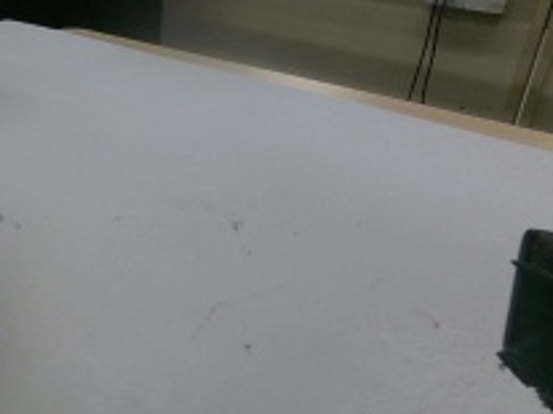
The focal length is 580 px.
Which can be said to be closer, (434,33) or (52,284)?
(52,284)

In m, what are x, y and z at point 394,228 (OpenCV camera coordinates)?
(0.057, 0.011, 0.304)

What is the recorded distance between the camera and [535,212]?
33.6 cm

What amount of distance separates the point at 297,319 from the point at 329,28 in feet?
4.653

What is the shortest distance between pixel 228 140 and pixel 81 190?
0.114 m

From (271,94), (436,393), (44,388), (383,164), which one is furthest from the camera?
(271,94)

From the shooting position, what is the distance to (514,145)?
42.2 cm

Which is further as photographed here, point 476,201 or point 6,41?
point 6,41

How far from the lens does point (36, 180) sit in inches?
12.23

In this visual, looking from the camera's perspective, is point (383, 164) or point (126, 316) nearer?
point (126, 316)

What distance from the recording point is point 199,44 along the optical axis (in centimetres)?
171.1

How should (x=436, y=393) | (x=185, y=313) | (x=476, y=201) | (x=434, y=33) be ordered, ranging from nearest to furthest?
(x=436, y=393) < (x=185, y=313) < (x=476, y=201) < (x=434, y=33)

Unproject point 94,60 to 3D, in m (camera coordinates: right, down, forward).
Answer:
(-0.169, -0.137, 0.522)

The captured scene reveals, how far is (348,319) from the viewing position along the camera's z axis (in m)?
0.236

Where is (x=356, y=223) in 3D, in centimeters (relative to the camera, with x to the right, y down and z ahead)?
(3.9, 0.8, 30.6)

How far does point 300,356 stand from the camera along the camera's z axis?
21.4cm

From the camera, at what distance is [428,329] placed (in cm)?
23.7

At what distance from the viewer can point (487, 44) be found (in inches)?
56.81

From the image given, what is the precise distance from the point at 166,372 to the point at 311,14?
1.473 m

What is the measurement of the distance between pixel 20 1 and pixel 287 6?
29.53 inches

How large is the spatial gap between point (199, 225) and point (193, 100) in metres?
0.187

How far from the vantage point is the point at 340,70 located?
1587mm

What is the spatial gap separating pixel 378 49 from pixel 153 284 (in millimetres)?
1391
